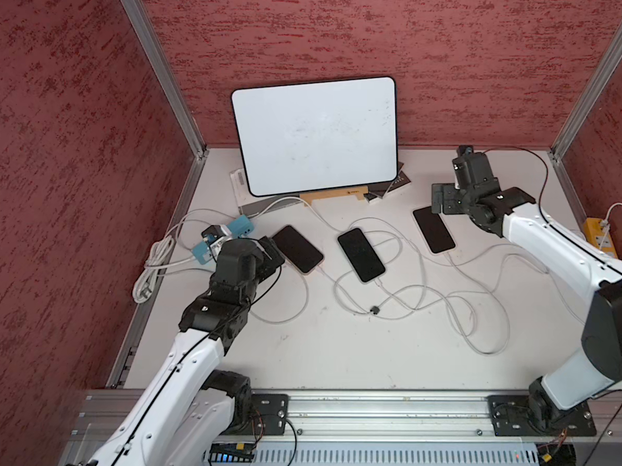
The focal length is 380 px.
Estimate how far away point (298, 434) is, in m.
0.732
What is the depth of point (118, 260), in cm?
87.1
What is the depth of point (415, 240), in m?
1.017
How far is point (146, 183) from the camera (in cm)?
99.3
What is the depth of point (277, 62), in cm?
102.9
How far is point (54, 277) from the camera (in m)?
0.687
